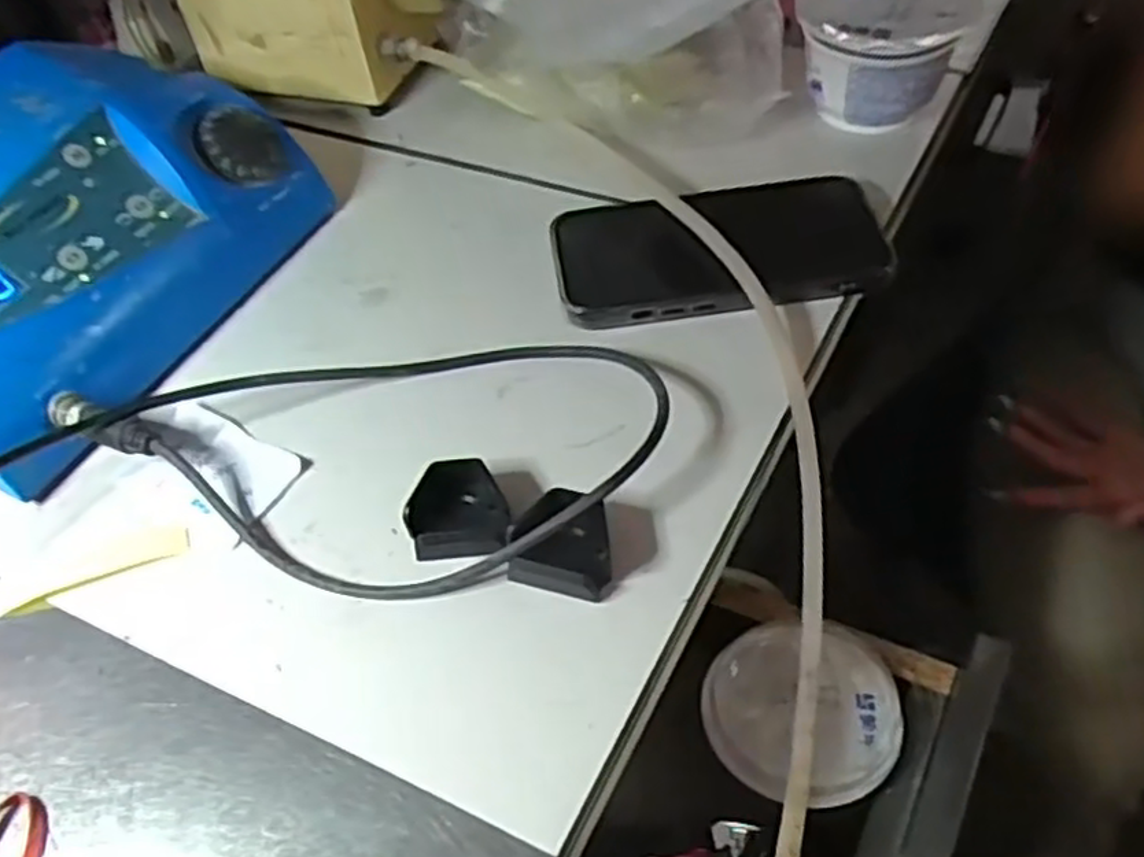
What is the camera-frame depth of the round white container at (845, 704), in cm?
40.5
